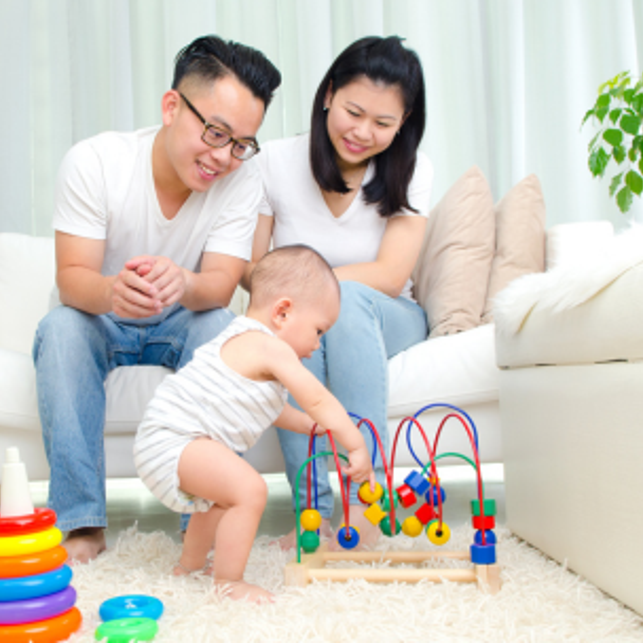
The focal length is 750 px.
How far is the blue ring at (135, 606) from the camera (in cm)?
104.8
